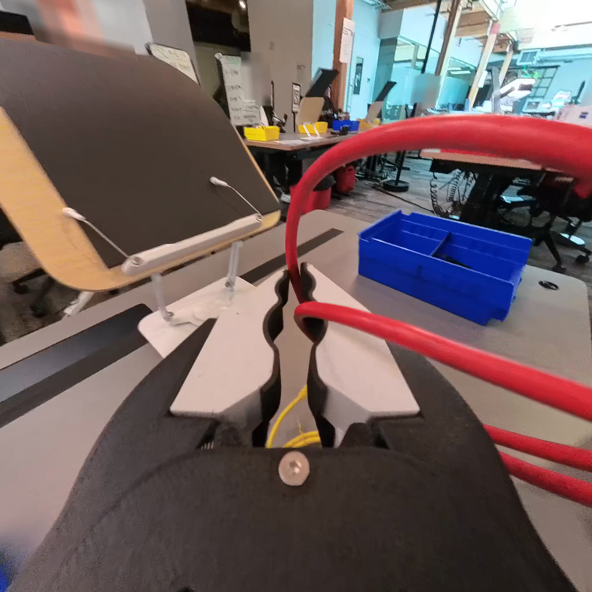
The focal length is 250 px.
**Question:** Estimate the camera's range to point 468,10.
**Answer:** 4935 mm.

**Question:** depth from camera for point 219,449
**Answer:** 52 mm.

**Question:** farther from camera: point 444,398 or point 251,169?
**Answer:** Point 251,169.

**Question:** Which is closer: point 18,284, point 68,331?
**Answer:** Point 68,331.

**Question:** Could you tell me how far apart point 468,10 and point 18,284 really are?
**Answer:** 8351 mm.

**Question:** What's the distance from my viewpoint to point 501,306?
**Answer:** 411 mm.

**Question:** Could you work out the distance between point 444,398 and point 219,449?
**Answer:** 58 mm.

